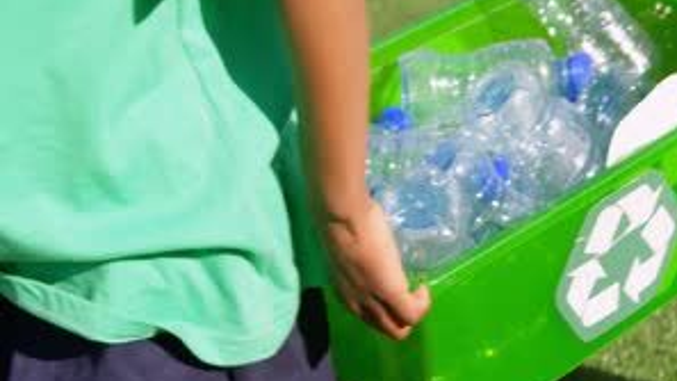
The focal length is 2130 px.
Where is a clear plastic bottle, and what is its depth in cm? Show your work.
Pixel: (468, 69)
Endpoints: (404, 87), (591, 60)
Span in pixels = √((591 − 404)² + (87 − 60)²) = 189 px
Physical span ≈ 18.3 cm
Depth = focal length × physical span ÷ span in pixels = 2130 × 18.3 ÷ 189 = 206.2 cm
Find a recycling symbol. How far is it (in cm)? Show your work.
Pixel: (618, 256)
Endpoints: (575, 331), (664, 179)
Span in pixels = √((664 − 575)² + (331 − 179)²) = 176 px
Physical span ≈ 15.0 cm
Depth = focal length × physical span ÷ span in pixels = 2130 × 15.0 ÷ 176 = 181.5 cm
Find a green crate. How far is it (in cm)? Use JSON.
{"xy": [548, 254], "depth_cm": 174.1}
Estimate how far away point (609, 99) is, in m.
2.05
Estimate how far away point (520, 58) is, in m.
2.09
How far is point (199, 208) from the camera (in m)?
1.56
